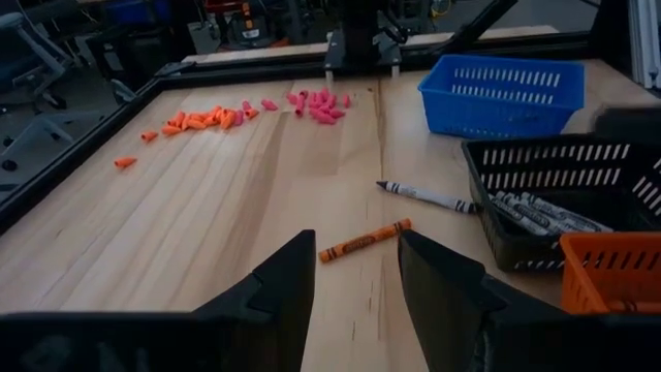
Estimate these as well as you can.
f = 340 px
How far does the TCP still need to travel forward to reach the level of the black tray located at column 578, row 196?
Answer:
0.173 metres along the approach axis.
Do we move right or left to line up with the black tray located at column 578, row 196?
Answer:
It's right for the black tray located at column 578, row 196.
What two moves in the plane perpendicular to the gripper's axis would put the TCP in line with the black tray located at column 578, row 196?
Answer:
Move the gripper 0.203 metres right and 0.049 metres down.
